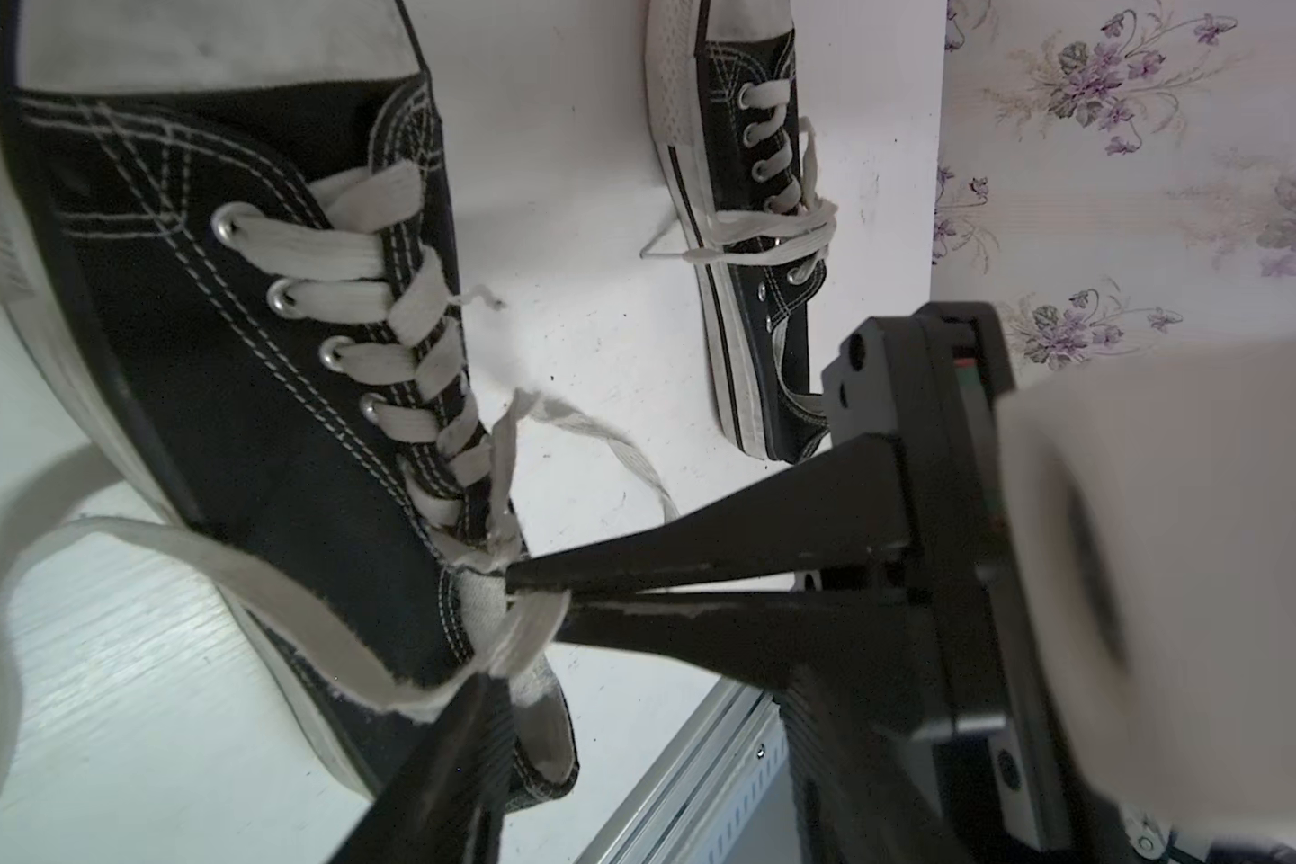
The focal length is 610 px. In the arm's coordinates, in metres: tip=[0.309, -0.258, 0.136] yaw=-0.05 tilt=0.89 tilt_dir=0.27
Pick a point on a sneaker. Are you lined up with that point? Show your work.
Sneaker: at (193, 129)
Spot straight below the gripper: (364, 506)
Offset right in the image ≈ -0.028 m
Offset up in the image ≈ 0.084 m
Image right, in the arm's axes = (cos(yaw), sin(yaw)) = (cos(-0.05), sin(-0.05)) = (0.999, -0.050)
Image up, in the arm's axes = (-sin(yaw), cos(yaw)) = (0.050, 0.999)
Move = offset right * image right + offset up * image up = -0.028 * (0.999, -0.050) + 0.084 * (0.050, 0.999) = (-0.024, 0.085) m
New position = tip + move = (0.309, -0.258) + (-0.024, 0.085) = (0.285, -0.173) m
Distance to move = sqrt((-0.024)^2 + 0.085^2) = 0.088 m
Lined up (within 0.02 m)? 0.088 >= 0.02, so no
